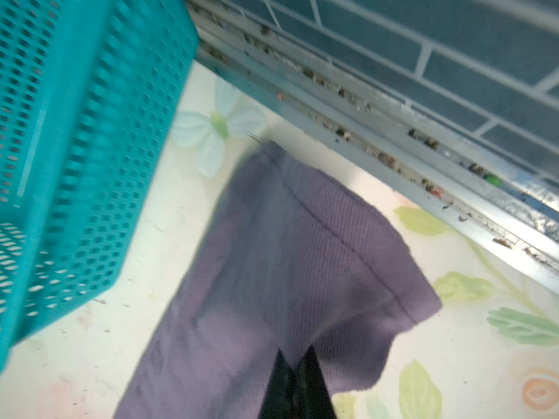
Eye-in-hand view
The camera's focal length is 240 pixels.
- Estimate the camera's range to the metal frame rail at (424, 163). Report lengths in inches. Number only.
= 8.2
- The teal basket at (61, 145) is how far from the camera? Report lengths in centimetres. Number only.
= 15.4
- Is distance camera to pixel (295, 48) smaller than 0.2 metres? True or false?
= False
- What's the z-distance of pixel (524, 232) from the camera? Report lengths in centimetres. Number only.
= 18.1
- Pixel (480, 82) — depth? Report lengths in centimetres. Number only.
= 15.2
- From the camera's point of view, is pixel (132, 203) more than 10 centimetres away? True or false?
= True
